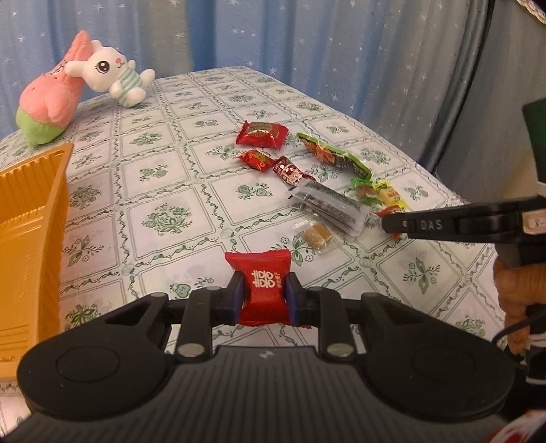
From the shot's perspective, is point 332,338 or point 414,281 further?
point 414,281

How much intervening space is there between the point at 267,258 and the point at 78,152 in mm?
376

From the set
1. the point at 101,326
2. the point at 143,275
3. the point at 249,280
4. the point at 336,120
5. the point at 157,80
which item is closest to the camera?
the point at 101,326

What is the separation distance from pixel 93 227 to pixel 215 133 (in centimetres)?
22.3

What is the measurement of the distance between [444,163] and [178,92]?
1194 millimetres

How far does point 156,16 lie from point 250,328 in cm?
76.0

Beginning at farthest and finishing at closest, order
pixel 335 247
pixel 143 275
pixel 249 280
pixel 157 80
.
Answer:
pixel 157 80 > pixel 335 247 > pixel 143 275 > pixel 249 280

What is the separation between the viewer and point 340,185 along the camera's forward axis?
0.305m

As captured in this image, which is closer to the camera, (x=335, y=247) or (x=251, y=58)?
(x=335, y=247)

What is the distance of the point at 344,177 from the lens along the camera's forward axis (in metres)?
0.317

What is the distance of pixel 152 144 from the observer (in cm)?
33.9

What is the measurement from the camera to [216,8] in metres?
0.569

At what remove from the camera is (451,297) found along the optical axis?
198 millimetres

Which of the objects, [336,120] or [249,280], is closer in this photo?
[249,280]

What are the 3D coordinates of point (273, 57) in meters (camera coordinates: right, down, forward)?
(0.024, -0.543, 0.754)

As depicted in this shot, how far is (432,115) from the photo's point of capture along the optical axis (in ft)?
3.072

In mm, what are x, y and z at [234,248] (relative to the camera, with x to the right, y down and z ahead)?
(-29, 30, 230)

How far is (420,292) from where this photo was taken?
20.4 cm

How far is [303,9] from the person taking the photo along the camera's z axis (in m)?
0.619

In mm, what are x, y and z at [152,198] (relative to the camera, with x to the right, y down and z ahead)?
(-129, -19, 269)

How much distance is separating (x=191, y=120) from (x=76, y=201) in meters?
0.226

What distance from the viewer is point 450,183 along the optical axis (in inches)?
38.59

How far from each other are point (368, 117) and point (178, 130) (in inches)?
38.10
